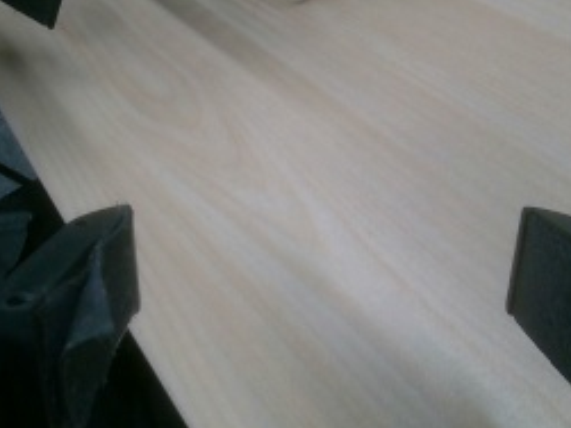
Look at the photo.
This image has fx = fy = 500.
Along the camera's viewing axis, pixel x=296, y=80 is 20.4 cm out.
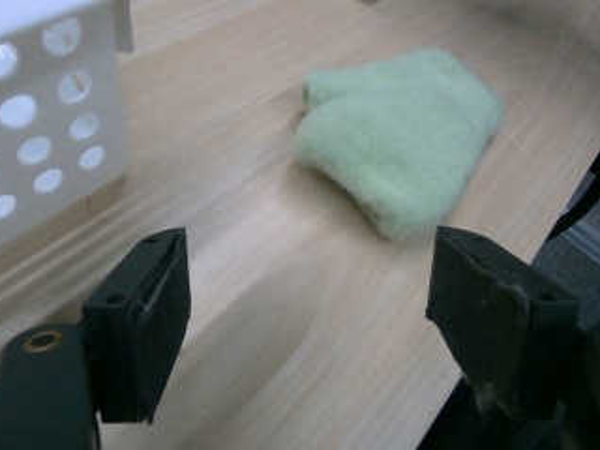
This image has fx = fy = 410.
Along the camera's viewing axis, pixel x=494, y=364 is 7.6 cm out.
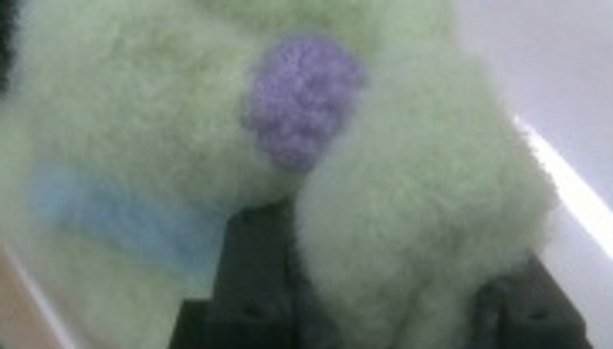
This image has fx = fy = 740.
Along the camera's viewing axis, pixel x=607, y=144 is 17.3 cm out.
